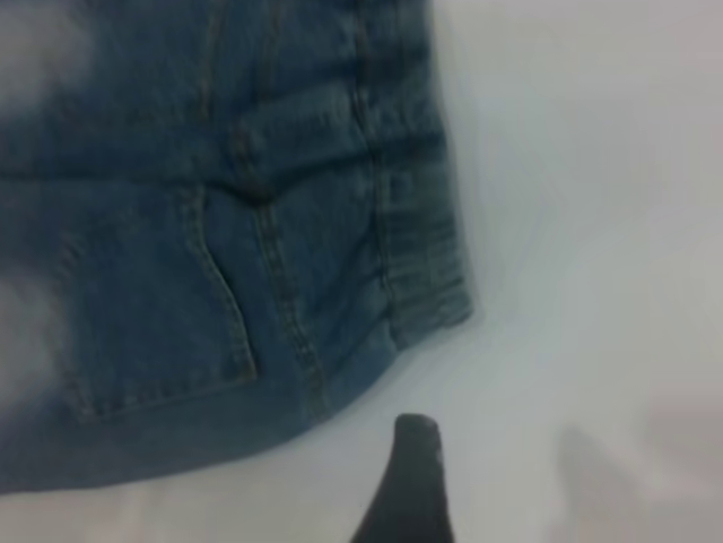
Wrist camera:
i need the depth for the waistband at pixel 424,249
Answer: Approximately 0.341 m
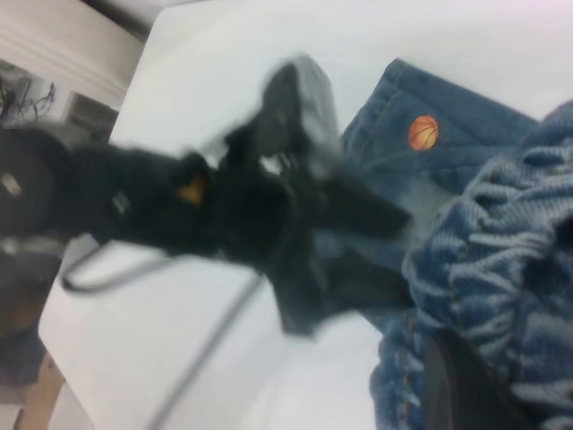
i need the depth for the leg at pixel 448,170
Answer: Approximately 0.406 m
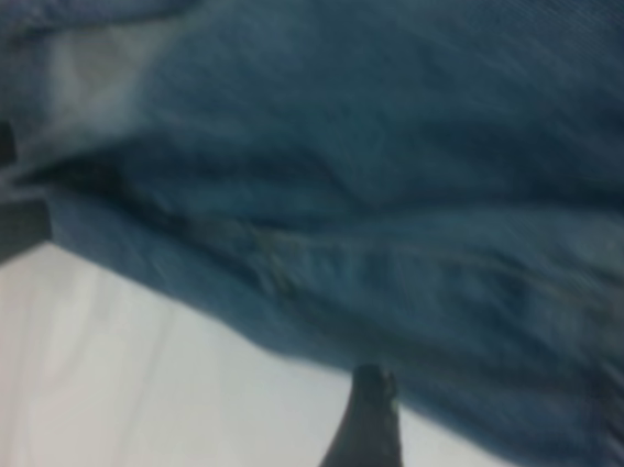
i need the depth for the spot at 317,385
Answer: Approximately 0.299 m
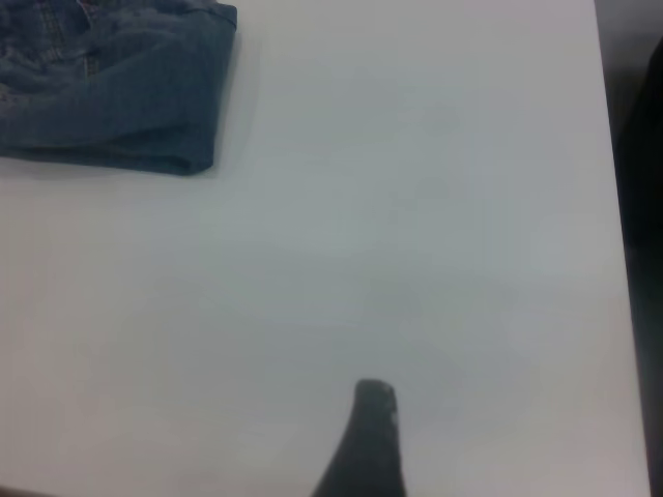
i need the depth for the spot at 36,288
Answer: Approximately 0.464 m
